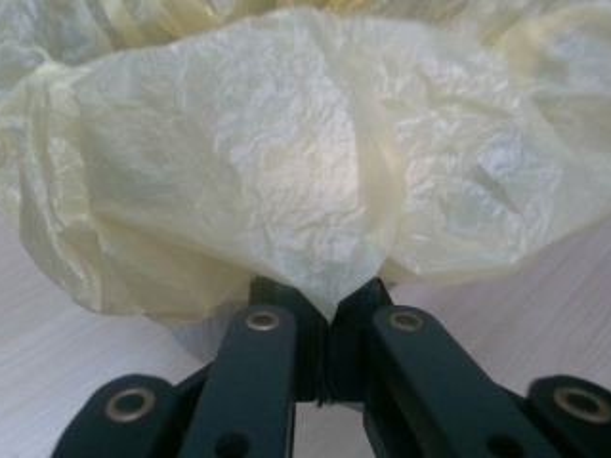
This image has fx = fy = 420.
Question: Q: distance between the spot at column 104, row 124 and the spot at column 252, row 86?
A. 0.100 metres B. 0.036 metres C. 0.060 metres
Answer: B. 0.036 metres

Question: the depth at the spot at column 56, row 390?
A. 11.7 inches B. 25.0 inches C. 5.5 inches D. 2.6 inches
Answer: A. 11.7 inches

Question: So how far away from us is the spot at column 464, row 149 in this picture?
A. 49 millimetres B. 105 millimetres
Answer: B. 105 millimetres

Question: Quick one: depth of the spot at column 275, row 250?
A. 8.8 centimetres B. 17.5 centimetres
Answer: A. 8.8 centimetres

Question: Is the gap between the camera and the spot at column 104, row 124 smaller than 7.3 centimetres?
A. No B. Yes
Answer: A. No

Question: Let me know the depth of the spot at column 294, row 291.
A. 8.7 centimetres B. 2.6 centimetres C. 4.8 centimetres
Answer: A. 8.7 centimetres

